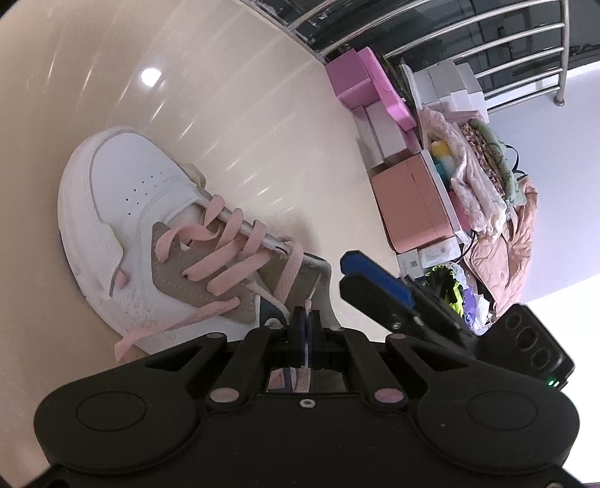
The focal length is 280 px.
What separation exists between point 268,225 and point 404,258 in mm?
348

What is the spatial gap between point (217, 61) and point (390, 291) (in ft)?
1.154

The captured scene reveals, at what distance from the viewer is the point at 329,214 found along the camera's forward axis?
39.4 cm

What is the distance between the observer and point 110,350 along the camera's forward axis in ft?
0.435

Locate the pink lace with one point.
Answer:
(291, 276)

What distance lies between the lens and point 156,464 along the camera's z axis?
0.107 ft

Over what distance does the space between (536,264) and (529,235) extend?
0.383 ft

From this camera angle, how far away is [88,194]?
0.315 feet

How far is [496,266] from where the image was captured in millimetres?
703

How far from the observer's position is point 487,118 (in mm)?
598

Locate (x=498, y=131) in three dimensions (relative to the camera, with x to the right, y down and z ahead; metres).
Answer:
(0.769, -0.474, 0.836)

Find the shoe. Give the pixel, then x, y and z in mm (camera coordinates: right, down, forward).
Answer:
(150, 225), at (-68, -11, 107)

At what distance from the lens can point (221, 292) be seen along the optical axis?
11.3 centimetres

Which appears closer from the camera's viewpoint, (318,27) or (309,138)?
(309,138)

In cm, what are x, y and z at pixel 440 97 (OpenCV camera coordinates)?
(35.6, -40.2, 58.7)

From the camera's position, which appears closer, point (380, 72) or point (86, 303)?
point (86, 303)

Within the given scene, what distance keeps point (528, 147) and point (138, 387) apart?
4.066 feet

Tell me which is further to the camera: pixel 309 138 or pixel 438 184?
pixel 438 184

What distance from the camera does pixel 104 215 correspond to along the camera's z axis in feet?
0.328
